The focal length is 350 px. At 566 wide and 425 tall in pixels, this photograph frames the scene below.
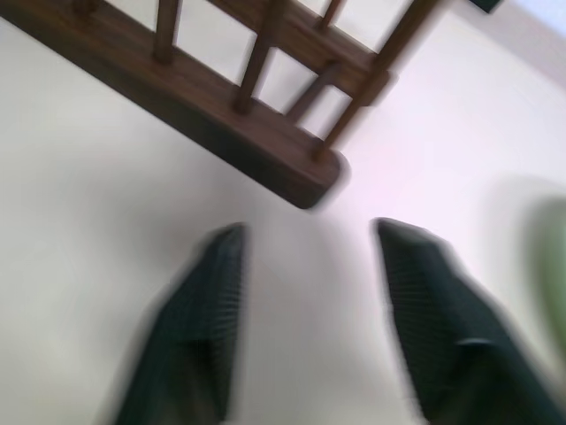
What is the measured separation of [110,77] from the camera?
16.2 centimetres

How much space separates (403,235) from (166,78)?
128 mm

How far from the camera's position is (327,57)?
21.6 centimetres

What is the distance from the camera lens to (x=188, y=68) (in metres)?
0.17

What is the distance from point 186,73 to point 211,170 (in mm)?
47

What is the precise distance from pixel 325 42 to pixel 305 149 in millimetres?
85

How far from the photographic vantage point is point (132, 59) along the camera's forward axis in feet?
0.52

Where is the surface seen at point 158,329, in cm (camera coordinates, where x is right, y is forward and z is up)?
(-2.2, 6.3, -2.1)

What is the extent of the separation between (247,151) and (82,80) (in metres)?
0.09

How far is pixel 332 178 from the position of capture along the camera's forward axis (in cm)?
16.4

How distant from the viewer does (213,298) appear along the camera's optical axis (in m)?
0.07

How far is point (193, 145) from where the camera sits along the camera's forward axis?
0.17 metres

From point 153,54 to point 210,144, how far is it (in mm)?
48

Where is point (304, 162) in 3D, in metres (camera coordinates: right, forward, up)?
(0.012, 0.163, 0.023)

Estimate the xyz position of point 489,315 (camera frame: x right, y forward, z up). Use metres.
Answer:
(0.040, 0.065, -0.020)

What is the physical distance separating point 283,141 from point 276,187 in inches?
0.87

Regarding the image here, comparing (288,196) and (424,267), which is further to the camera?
(288,196)

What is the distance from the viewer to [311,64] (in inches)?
8.62

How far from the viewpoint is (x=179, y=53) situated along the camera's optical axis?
6.54 inches

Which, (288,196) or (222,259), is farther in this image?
(288,196)
